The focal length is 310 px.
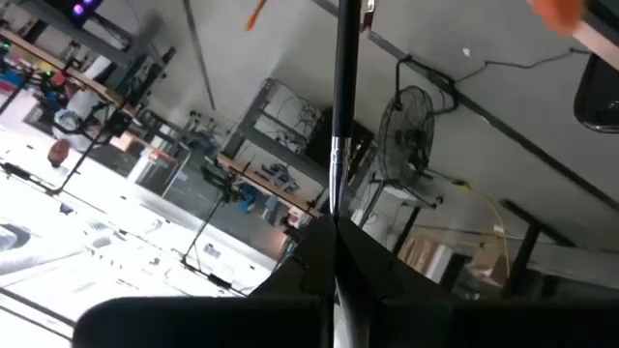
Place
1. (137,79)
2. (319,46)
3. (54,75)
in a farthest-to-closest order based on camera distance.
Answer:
1. (137,79)
2. (54,75)
3. (319,46)

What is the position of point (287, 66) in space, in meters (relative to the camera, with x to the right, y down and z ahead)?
(-0.174, -0.818, 2.311)

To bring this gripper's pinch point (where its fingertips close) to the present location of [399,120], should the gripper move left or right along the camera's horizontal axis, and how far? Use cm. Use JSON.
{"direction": "right", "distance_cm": 41.5}

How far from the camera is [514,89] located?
4.638 ft

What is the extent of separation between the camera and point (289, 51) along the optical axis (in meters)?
2.10

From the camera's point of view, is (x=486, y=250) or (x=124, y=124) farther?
(x=486, y=250)

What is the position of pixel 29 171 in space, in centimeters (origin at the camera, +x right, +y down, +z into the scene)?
(-298.0, -5.7, 327.6)

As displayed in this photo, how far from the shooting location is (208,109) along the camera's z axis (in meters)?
4.38

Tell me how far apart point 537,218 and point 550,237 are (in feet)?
1.20

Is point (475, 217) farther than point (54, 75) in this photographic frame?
Yes

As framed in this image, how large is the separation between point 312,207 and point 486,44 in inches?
75.27

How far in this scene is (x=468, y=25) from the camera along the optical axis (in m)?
1.21

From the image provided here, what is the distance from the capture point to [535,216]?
258.6cm

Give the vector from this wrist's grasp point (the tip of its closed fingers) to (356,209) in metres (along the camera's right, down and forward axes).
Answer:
(0.473, 0.328, 3.259)

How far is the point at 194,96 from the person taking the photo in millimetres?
4281

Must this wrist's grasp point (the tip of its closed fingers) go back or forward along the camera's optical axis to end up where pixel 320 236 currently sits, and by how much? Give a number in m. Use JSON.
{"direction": "back", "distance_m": 0.025}

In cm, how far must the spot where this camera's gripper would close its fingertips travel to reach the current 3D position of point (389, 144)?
147.9

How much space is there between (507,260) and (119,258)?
450.8 cm

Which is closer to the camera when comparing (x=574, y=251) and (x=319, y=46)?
(x=319, y=46)

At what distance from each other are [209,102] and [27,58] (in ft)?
6.70

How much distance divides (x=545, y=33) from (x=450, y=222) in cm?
301.7

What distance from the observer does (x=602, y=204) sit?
75.99 inches

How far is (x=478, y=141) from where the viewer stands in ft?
6.46

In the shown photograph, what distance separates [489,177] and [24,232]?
4.58 metres

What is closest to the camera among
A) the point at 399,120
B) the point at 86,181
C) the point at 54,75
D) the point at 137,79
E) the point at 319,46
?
the point at 399,120

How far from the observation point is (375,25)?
1.47 metres

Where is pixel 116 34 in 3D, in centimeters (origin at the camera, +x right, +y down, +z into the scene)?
(-169.4, -124.1, 269.5)
